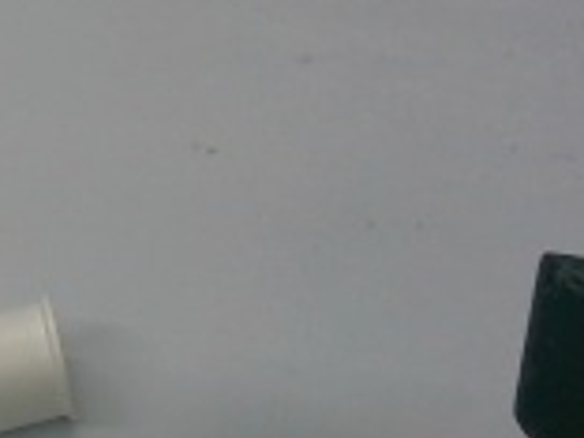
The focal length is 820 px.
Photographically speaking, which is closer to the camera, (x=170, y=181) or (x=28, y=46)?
(x=170, y=181)

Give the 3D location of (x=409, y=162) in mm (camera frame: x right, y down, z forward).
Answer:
(30, -15, 234)

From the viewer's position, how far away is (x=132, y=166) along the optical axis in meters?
0.22

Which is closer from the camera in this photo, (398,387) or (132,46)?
(398,387)

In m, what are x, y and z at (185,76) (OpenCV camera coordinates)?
(-0.033, -0.044, 0.249)

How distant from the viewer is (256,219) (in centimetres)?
21.4

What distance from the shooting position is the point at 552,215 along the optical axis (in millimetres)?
227

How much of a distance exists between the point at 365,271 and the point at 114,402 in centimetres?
7.0

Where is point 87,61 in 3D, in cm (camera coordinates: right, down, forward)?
(-6.4, -5.0, 25.0)

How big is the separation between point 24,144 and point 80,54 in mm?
44

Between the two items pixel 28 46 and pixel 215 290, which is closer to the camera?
pixel 215 290

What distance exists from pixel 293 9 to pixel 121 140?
82 mm

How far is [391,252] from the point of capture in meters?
0.21

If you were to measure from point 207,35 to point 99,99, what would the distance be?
0.05 meters

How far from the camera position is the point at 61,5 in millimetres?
268

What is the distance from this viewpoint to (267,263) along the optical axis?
20.5 cm

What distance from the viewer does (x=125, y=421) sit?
172 mm

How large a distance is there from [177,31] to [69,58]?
0.04 meters

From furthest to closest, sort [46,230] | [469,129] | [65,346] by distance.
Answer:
[469,129], [46,230], [65,346]

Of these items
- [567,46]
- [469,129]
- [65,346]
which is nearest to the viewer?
[65,346]

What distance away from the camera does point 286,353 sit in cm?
18.8

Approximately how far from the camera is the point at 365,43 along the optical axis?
0.27m
